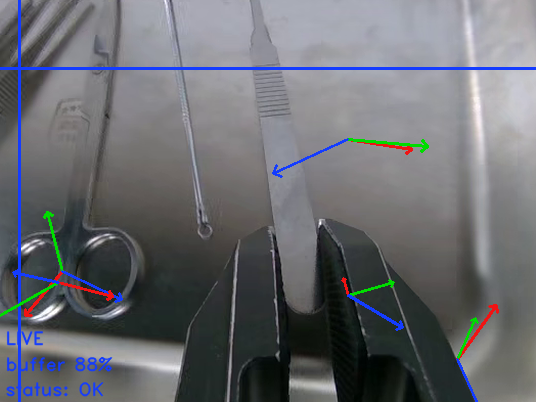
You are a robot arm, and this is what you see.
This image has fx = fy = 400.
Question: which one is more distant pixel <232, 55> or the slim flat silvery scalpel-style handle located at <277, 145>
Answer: pixel <232, 55>

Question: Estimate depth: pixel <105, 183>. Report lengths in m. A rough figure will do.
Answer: 0.13 m

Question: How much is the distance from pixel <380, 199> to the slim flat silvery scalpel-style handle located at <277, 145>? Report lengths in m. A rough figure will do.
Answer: 0.03 m

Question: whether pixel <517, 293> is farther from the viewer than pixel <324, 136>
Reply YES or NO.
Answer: NO

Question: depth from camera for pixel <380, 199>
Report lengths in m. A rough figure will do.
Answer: 0.12 m

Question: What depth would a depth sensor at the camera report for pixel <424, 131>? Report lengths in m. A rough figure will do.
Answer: 0.13 m

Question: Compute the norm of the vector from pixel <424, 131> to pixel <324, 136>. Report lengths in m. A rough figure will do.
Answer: 0.03 m

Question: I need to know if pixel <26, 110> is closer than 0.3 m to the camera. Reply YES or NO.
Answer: YES

